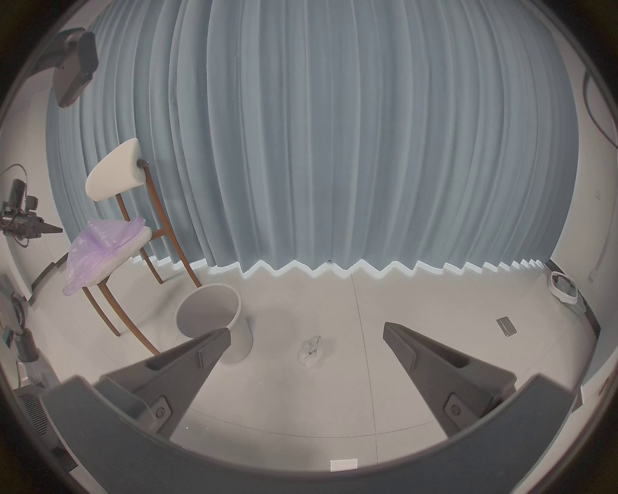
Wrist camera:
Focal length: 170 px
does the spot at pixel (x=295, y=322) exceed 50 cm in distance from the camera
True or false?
true
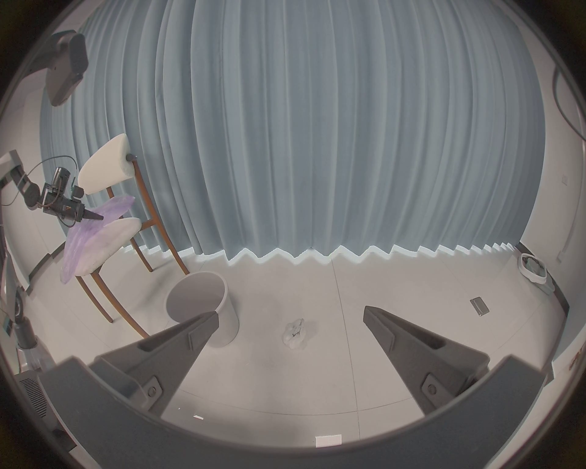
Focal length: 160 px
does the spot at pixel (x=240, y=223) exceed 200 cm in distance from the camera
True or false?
false
